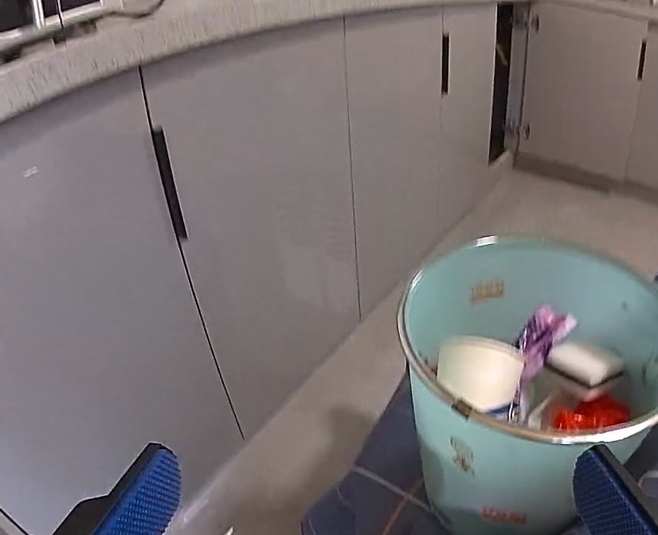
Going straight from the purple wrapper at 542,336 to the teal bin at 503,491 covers 15.8 centimetres.
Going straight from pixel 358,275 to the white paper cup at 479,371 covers 70.9 centimetres.
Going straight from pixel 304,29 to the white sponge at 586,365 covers 59.8 centimetres.
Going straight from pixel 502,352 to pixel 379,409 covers 67.2 centimetres.
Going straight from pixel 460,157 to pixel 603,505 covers 136.1 centimetres.
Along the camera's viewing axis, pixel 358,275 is 105.7 centimetres out.
